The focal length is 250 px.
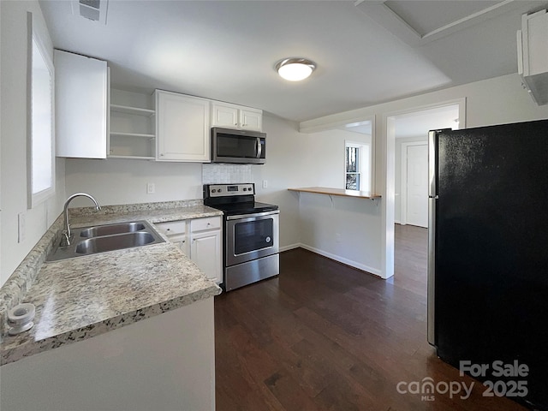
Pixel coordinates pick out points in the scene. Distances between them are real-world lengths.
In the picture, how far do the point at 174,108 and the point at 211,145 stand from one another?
564 mm

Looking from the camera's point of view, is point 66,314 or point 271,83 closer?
point 66,314

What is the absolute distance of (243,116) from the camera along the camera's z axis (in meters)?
3.29

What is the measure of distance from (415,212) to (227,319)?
19.1 feet

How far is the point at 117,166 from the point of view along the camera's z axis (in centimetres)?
273

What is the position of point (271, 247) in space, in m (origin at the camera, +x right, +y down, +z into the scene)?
(-0.04, 0.55, 3.24)

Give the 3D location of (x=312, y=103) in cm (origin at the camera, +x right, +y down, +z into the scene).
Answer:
(50, -132, 319)

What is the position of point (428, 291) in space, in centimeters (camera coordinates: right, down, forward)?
(117, 65, 186)

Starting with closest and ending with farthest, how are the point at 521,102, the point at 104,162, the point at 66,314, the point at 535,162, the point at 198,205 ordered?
the point at 66,314 < the point at 535,162 < the point at 521,102 < the point at 104,162 < the point at 198,205

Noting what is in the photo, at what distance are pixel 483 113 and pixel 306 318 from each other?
8.32 ft

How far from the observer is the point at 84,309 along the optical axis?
33.8 inches

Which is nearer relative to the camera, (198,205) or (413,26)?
(413,26)

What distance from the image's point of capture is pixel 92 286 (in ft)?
3.39

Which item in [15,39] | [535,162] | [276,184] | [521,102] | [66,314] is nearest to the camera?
[66,314]

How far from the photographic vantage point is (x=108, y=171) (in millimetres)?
2678

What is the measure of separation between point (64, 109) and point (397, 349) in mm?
3184

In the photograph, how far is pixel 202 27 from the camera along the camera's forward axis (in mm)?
1591

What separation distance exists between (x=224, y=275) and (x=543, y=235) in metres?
2.63

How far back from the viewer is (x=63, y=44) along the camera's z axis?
183 cm

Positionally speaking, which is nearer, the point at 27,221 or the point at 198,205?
the point at 27,221

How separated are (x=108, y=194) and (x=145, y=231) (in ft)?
3.49

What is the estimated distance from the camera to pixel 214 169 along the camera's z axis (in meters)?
3.44

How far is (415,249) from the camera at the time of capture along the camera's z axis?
14.6 feet
